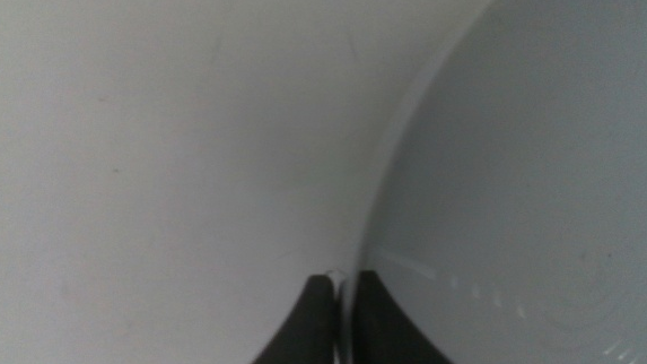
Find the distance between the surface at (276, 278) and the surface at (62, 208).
6 centimeters.
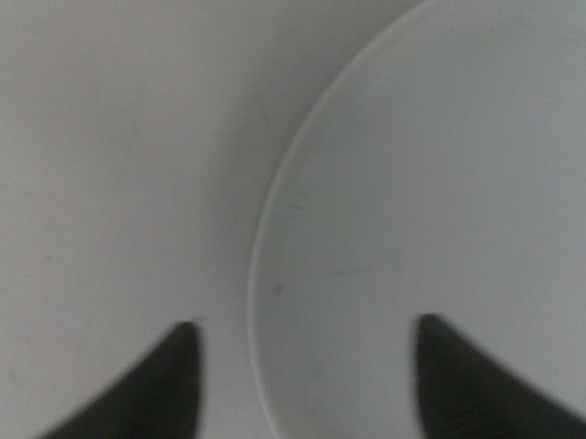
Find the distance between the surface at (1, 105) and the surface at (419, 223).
12 centimeters.
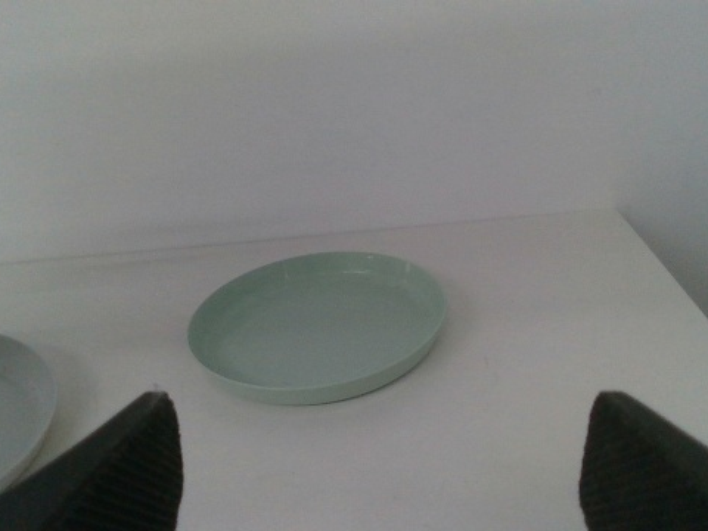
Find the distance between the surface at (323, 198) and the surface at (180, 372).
24 centimeters.
